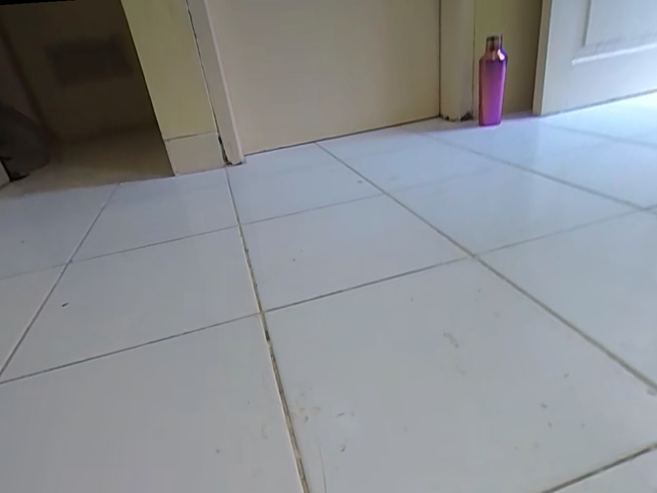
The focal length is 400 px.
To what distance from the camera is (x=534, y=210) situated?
37.96 inches

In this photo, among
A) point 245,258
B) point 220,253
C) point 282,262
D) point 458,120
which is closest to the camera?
point 245,258

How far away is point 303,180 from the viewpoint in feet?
4.00

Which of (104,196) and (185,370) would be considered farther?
(104,196)

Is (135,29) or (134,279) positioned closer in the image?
(134,279)

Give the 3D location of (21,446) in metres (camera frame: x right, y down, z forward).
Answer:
(-0.359, 0.234, 0.470)

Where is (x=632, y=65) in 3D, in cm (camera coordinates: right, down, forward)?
(88.5, -52.5, 116.9)

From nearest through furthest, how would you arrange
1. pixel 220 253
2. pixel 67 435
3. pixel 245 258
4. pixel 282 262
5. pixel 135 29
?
pixel 67 435 < pixel 245 258 < pixel 220 253 < pixel 282 262 < pixel 135 29

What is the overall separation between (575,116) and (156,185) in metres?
1.24

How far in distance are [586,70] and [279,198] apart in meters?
0.97

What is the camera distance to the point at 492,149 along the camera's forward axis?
1.18 metres

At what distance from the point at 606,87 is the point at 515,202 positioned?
554 millimetres

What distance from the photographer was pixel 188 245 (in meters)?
0.73

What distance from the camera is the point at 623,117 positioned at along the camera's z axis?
3.929 ft

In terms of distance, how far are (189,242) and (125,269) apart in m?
0.12

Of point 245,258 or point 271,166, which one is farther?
point 271,166

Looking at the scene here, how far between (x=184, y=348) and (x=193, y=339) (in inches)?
0.65

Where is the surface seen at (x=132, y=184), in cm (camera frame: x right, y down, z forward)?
(-55.2, -17.4, 113.2)

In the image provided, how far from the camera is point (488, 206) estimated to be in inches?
40.15

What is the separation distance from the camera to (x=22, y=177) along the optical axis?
141.1 centimetres

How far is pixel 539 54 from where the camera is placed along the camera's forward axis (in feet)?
3.63

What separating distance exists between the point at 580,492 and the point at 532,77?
1.17m

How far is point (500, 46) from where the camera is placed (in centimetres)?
107.3
